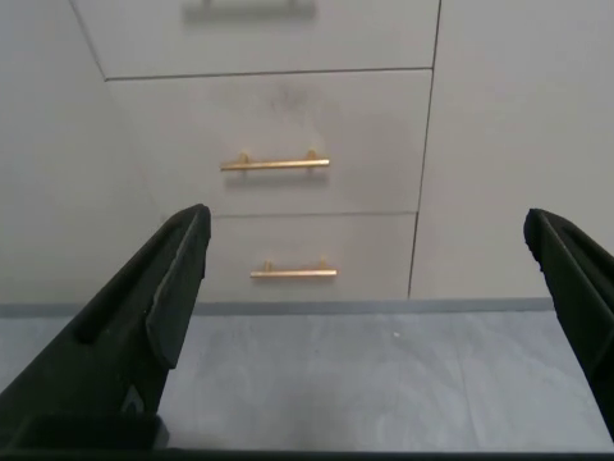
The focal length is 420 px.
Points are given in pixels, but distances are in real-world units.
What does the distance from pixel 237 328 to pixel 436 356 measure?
1.307 feet

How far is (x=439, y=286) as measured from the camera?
29.48 inches

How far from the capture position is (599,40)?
437 millimetres

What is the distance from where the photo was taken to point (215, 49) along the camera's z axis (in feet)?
1.568

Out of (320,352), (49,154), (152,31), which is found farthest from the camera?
(320,352)

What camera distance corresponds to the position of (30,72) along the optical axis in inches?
20.34

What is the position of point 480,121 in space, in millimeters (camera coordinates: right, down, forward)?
(219, -138, 514)

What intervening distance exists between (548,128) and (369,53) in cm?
25.5

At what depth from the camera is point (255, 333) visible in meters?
0.857

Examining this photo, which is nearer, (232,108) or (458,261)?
(232,108)

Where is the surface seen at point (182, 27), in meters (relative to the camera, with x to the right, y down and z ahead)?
(-0.134, -0.220, 0.464)

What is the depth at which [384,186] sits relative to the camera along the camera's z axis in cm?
59.5

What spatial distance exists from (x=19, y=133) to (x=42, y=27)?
0.539 feet

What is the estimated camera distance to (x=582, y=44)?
0.442 m

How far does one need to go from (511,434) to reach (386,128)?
0.543 meters

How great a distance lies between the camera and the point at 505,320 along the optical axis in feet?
2.652

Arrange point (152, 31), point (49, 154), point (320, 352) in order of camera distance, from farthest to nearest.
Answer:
point (320, 352) > point (49, 154) > point (152, 31)

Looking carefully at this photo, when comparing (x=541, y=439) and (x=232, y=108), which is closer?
(x=232, y=108)

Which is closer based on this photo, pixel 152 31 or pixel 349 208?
pixel 152 31

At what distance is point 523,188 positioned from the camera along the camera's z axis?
58.5 centimetres

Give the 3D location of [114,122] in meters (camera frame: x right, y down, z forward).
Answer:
(-0.244, -0.138, 0.555)

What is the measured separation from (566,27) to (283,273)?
52.1cm

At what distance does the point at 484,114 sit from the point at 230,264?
0.467m
